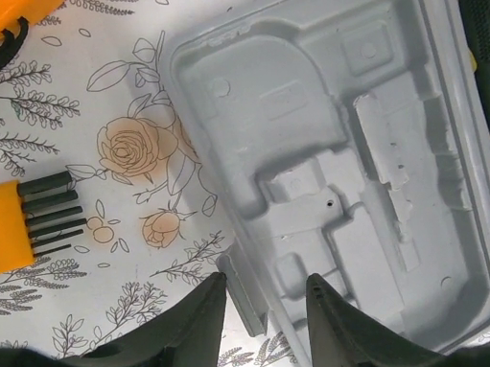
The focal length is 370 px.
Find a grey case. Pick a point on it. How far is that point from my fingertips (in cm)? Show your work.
Where the fingertips would meet: at (264, 281), depth ≈ 14.9 cm
Grey case: at (332, 115), depth ≈ 18.0 cm
Ahead = object depth - fingertip depth = 18.0 - 14.9 = 3.1 cm
Right of the fingertips ≈ 3.2 cm
Down from the fingertips ≈ -7.6 cm
Total distance = √(ahead² + right² + down²) = √(3.1² + 3.2² + (-7.6)²) = 8.8 cm
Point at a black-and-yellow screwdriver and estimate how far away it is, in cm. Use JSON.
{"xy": [485, 18], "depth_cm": 16.5}
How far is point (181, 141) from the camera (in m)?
0.17
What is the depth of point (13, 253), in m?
0.16
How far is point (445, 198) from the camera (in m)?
0.20
